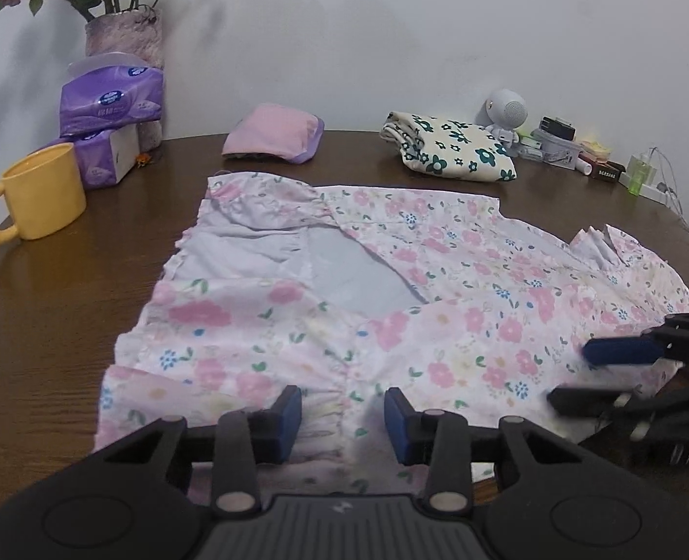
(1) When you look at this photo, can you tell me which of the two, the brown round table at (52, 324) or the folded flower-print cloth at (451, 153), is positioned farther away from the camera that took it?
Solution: The folded flower-print cloth is farther.
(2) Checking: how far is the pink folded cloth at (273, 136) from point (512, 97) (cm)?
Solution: 46.8 cm
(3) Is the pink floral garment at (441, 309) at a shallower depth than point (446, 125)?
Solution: yes
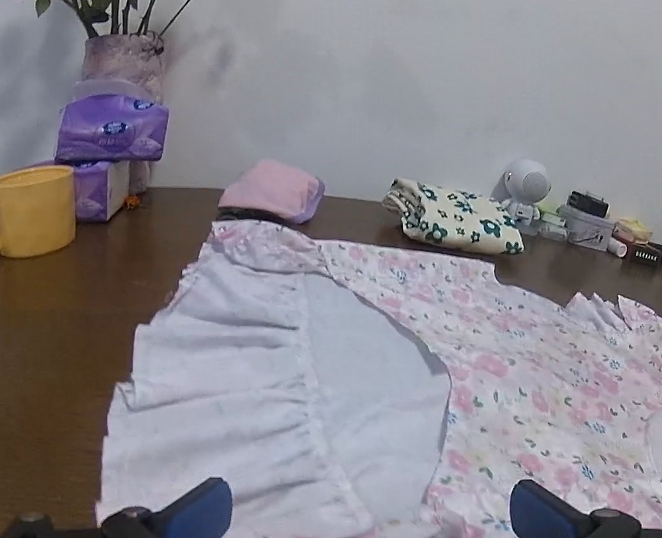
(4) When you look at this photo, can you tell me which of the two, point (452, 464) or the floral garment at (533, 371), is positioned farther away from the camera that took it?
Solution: The floral garment at (533, 371) is farther.
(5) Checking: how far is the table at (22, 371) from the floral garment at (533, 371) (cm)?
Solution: 33.6 cm
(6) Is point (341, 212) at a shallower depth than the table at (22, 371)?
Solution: no
